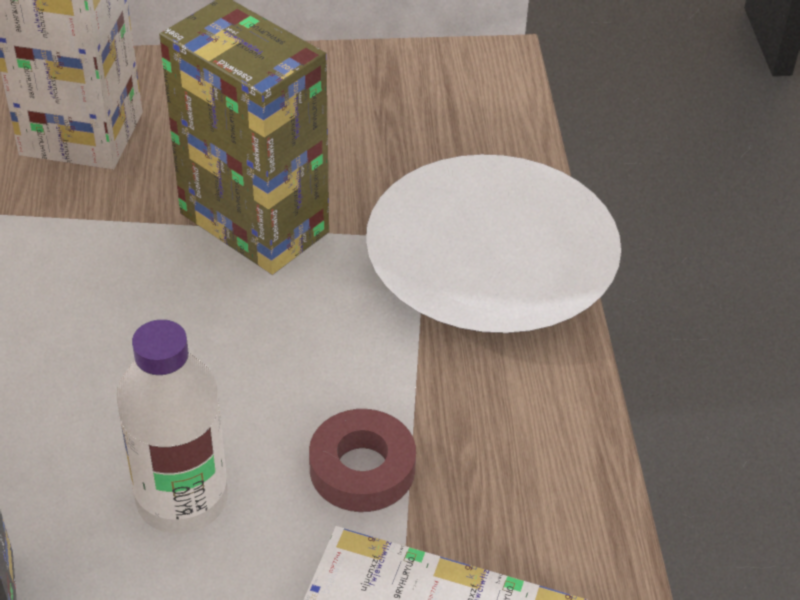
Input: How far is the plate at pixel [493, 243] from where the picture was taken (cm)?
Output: 105.7
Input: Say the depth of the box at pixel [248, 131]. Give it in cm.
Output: 95.0
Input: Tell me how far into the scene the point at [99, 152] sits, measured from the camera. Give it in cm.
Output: 109.9
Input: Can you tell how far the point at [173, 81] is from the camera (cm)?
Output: 97.9
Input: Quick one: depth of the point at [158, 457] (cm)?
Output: 82.7
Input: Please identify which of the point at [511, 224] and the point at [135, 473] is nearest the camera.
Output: point at [135, 473]
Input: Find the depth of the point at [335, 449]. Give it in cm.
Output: 90.5
